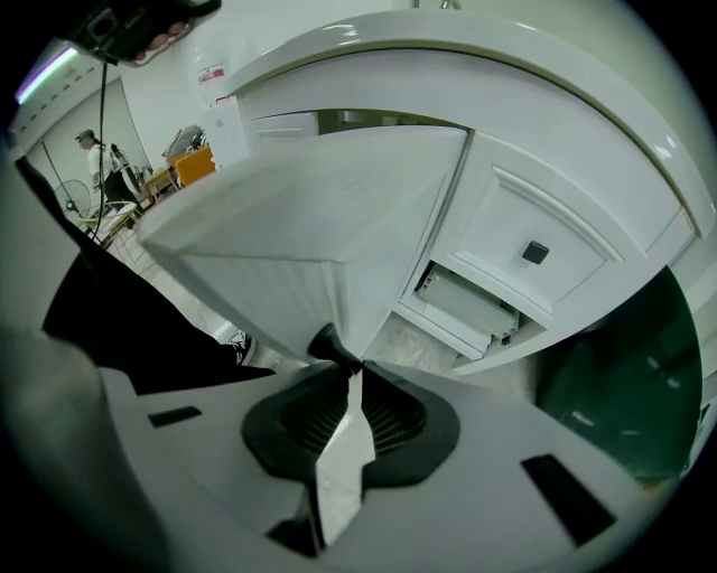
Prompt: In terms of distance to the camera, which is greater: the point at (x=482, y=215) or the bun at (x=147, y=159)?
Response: I can't find the bun in this picture.

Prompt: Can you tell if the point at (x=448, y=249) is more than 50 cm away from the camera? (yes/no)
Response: No.

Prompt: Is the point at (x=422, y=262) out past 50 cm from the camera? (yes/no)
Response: No.

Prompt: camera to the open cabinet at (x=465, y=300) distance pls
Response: 35.5 cm or so.

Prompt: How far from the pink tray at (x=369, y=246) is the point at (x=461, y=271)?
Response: No pink tray in view, so I can't say.

